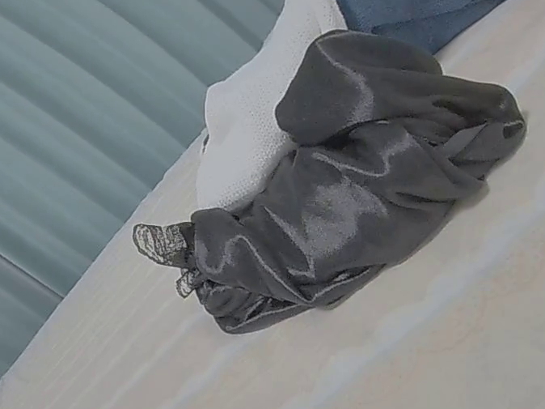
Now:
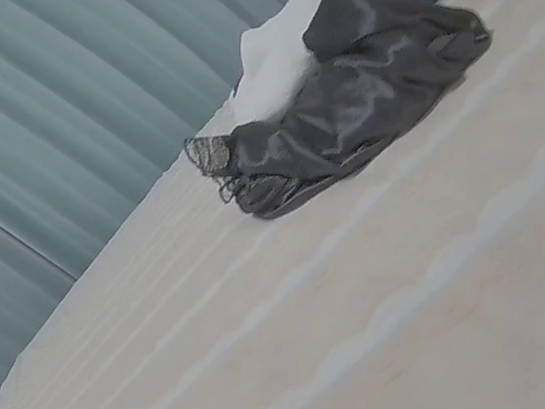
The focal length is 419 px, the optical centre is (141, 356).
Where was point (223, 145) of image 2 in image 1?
[179, 235]
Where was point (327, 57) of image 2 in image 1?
[305, 143]
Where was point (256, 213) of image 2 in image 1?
[217, 319]
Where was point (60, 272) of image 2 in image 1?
[46, 290]
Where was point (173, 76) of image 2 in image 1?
[161, 90]
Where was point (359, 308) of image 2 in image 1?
out of view
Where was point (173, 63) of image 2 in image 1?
[161, 76]
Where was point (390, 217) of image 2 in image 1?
out of view
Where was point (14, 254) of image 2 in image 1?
out of view
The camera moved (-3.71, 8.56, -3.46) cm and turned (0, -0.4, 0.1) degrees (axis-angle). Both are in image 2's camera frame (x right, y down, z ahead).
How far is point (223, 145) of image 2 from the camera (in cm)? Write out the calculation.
In image 1: (179, 235)
Lens distortion: too large to triangulate
Depth by eye ≈ 30.4 cm
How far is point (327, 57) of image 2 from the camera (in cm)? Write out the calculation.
In image 1: (305, 143)
Lens distortion: too large to triangulate
Depth by eye ≈ 21.9 cm
